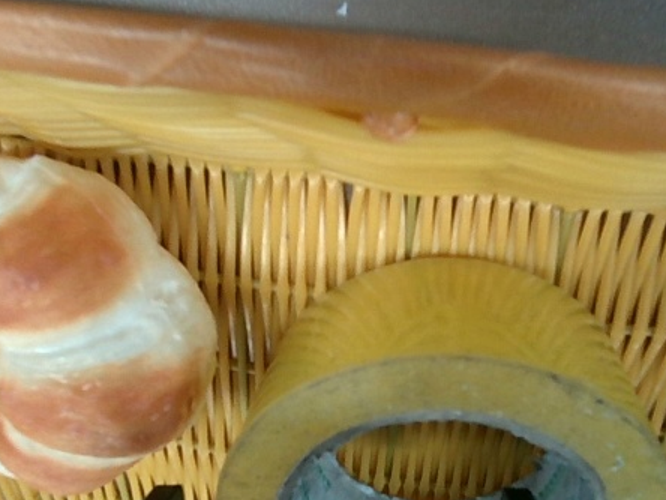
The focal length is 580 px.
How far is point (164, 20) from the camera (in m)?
0.086
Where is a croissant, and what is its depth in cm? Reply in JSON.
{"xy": [66, 322], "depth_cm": 12.7}
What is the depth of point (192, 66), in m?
0.088
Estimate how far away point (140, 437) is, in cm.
14.1
